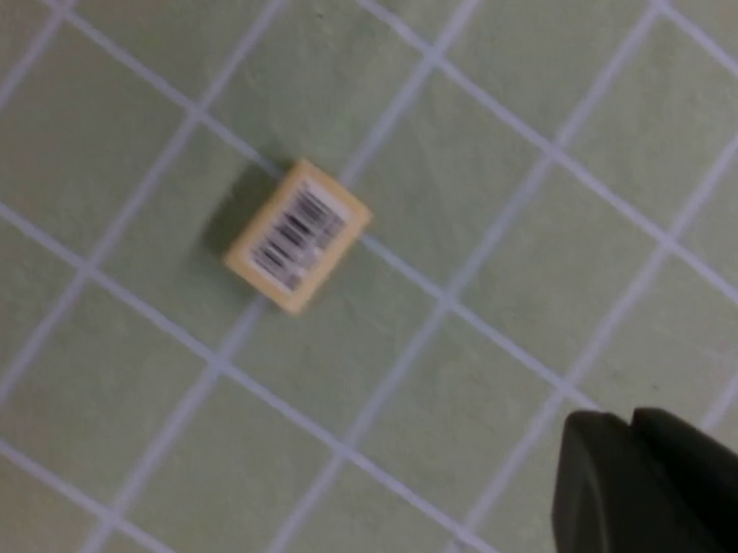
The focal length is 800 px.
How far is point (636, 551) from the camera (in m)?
0.076
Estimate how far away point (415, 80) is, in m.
0.221
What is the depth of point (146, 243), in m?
0.214
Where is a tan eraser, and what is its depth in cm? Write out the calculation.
Location: (297, 238)
Opposite edges: (257, 289), (339, 185)
Span in the image = √((339 - 257)² + (289 - 185)²) = 132 px
Physical span ≈ 3.6 cm
Distance from the camera = focal length × physical span / span in the image = 800 × 3.6 / 132 = 21.8 cm
